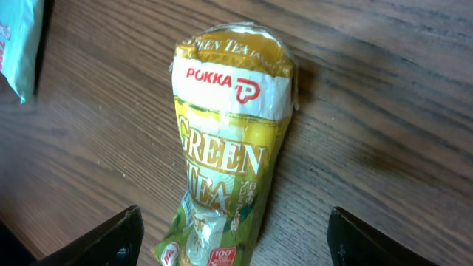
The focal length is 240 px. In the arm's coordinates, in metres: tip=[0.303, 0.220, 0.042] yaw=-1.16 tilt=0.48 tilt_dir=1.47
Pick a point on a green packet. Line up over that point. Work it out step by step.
Green packet: at (233, 69)
Where the gripper would land: (242, 208)
Offset right in the image ≈ -0.002 m
Offset up in the image ≈ 0.059 m
Image right, in the arm's axes = (cos(yaw), sin(yaw)) = (cos(-1.16), sin(-1.16)) = (0.399, -0.917)
Image up, in the arm's axes = (-sin(yaw), cos(yaw)) = (0.917, 0.399)
Move = offset right · image right + offset up · image up = -0.002 · (0.399, -0.917) + 0.059 · (0.917, 0.399) = (0.053, 0.025) m
Target = tip + move = (0.303, 0.220) + (0.053, 0.025) = (0.356, 0.245) m
Distance to move = √(0.053² + 0.025²) = 0.059 m
Lined up to begin with (within 0.02 m)? 0.059 ≥ 0.02, so no
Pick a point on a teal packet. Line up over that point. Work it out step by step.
Teal packet: at (20, 77)
Where the gripper would land: (242, 208)
Offset right in the image ≈ -0.232 m
Offset up in the image ≈ 0.058 m
Image right, in the arm's axes = (cos(yaw), sin(yaw)) = (cos(-1.16), sin(-1.16)) = (0.399, -0.917)
Image up, in the arm's axes = (-sin(yaw), cos(yaw)) = (0.917, 0.399)
Move = offset right · image right + offset up · image up = -0.232 · (0.399, -0.917) + 0.058 · (0.917, 0.399) = (-0.039, 0.236) m
Target = tip + move = (0.303, 0.220) + (-0.039, 0.236) = (0.264, 0.456) m
Distance to move = √((-0.039)² + 0.236²) = 0.239 m
Lined up to begin with (within 0.02 m)? 0.239 ≥ 0.02, so no
